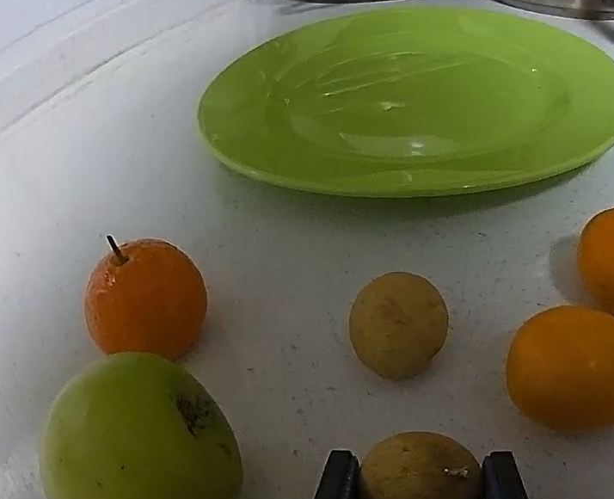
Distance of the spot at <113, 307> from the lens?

~0.150 m

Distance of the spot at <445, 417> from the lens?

~0.134 m

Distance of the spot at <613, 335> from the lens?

~0.111 m

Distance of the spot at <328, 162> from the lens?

~0.215 m

